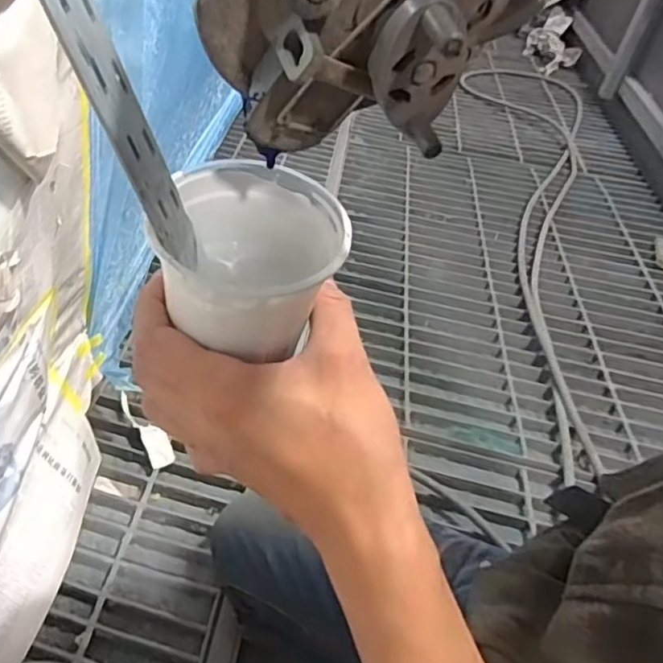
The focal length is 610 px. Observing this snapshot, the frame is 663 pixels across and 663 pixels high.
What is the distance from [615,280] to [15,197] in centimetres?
135.7

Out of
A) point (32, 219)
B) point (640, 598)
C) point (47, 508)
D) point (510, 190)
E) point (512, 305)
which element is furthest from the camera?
point (510, 190)

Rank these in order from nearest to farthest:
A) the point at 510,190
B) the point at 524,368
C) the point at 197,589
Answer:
the point at 197,589
the point at 524,368
the point at 510,190

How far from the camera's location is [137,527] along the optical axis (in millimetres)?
834

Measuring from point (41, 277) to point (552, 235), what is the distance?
4.347 feet

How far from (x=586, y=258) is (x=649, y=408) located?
0.450 meters

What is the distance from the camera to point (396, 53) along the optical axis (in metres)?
0.170

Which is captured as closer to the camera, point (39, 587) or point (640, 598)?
point (640, 598)

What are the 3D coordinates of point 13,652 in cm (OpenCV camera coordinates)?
(-32.9, 32.1, 62.0)

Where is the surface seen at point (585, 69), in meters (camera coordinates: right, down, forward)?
(0.948, -1.028, 2.394)

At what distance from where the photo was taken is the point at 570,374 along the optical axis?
1231 millimetres

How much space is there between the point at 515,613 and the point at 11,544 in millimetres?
500

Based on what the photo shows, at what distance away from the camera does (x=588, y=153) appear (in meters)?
1.983

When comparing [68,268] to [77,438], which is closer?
[68,268]

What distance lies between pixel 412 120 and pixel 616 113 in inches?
85.63

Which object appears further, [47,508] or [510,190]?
[510,190]

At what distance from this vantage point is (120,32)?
0.546m

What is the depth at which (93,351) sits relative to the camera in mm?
765

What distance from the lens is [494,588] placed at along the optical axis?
0.440m

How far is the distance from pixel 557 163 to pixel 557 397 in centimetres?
98.5

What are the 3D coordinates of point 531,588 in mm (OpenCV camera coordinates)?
(121, 158, 439)

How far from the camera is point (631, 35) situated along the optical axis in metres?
2.022

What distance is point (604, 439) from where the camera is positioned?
3.668ft
